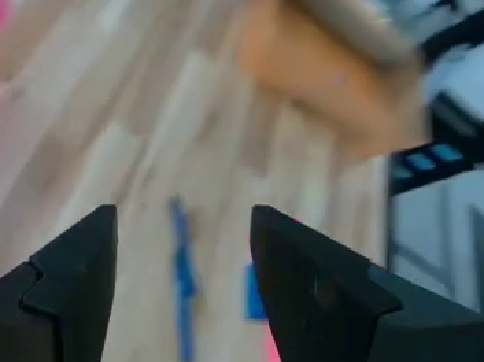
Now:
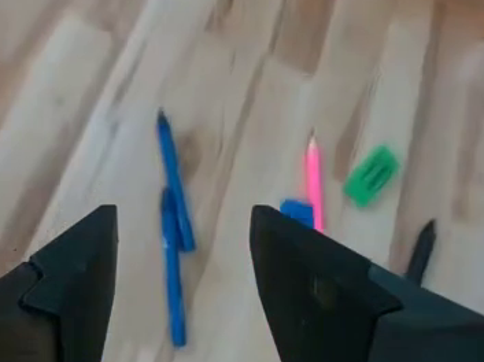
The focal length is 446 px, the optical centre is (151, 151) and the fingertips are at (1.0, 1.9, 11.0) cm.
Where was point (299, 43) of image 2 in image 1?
[255, 155]
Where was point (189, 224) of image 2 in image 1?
[193, 273]
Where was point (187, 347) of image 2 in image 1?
out of view
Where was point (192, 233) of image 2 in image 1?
[195, 281]
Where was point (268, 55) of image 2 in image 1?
[236, 162]
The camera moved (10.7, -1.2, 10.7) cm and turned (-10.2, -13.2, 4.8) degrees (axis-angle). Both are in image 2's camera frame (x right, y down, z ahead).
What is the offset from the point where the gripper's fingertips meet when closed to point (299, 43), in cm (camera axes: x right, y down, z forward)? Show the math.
Same point in image 1: (255, 155)
Lens distortion: small
Without the rotation = (255, 155) rotated by (10.2, 13.2, -4.8) degrees = (371, 57)
Disparity in x = 371 − 299 = 72 px
Pixels from centre = 371 − 151 = 220 px
Depth = (focal length × move right − pixels from centre × move ahead) / disparity = (446 × 10.7 − 220 × 10.7) / 72 = (4772.2 − 2354) / 72 = 2418.2 / 72 = 33.6 cm
Right of the camera = (x − centre x) × depth / focal length = (299 − 151) × 33.6 / 446 = 11.1 cm
Down from the camera = (y − centre y) × depth / focal length = (43 − 151) × 33.6 / 446 = -8.1 cm
Offset = (right, down, depth) − fingertips = (11.1, -8.1, 33.6) − (1.0, 1.9, 11.0) = (10.1, -10.0, 22.6) cm
Would the fingertips close on that exact spot? no
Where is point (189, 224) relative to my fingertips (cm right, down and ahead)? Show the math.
Same point in image 1: (193, 273)
Lens distortion: small
Without the rotation = (193, 273) rotated by (10.2, 13.2, -4.8) degrees = (305, 186)
Disparity in x = 305 − 189 = 116 px
Pixels from centre = 305 − 151 = 154 px
Depth = (focal length × move right − pixels from centre × move ahead) / disparity = (446 × 10.7 − 154 × 10.7) / 116 = (4772.2 − 1647.8) / 116 = 3124.4 / 116 = 26.9 cm
Right of the camera = (x − centre x) × depth / focal length = (189 − 151) × 26.9 / 446 = 2.3 cm
Down from the camera = (y − centre y) × depth / focal length = (224 − 151) × 26.9 / 446 = 4.4 cm
Offset = (right, down, depth) − fingertips = (2.3, 4.4, 26.9) − (1.0, 1.9, 11.0) = (1.3, 2.5, 15.9) cm
Would the fingertips close on that exact spot? no
